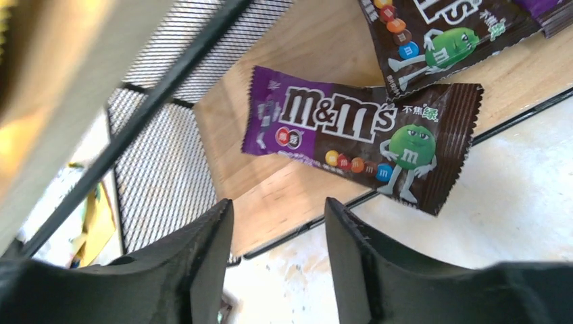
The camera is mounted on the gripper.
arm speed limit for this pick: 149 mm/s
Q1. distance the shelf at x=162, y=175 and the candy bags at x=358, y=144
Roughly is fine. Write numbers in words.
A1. two hundred sixty-one millimetres

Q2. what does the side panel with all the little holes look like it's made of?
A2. it looks like it's made of metal mesh.

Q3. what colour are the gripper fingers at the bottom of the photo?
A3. the gripper fingers are black.

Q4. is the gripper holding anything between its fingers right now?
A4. no, the gripper's fingers are open and empty.

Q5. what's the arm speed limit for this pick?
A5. the arm speed limit is 149 mm/s.

